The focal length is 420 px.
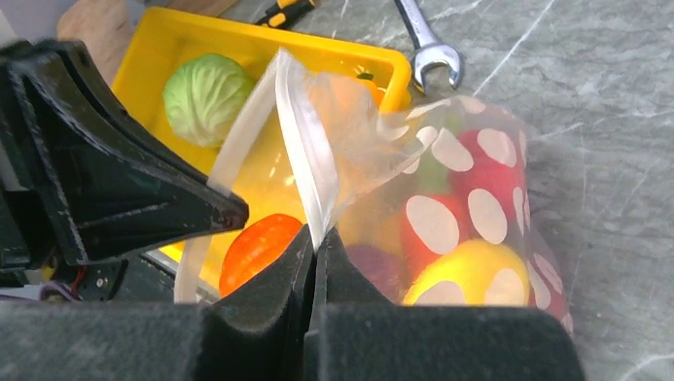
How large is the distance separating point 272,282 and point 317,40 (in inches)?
12.98

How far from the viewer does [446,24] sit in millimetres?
395

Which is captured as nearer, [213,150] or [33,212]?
[33,212]

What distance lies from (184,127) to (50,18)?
1.641 ft

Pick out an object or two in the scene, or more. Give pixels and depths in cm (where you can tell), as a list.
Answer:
- red fruit (489, 181)
- green cabbage (204, 96): 41.2 cm
- silver wrench (412, 16): 40.5 cm

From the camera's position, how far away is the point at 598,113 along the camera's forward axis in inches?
12.70

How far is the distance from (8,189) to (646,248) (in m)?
0.375

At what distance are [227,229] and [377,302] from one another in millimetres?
164

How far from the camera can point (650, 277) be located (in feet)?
0.951

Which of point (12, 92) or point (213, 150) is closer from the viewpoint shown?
point (12, 92)

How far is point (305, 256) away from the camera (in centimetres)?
10.9

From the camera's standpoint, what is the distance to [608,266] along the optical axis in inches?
11.89

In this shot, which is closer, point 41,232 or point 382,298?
point 382,298

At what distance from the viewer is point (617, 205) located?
306mm

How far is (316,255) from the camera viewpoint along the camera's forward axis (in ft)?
0.368

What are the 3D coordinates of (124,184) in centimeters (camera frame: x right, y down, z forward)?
(-10.2, -0.3, 20.2)

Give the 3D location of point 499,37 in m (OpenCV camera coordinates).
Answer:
(0.144, -0.136, 0.369)

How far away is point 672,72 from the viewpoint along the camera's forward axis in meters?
0.306
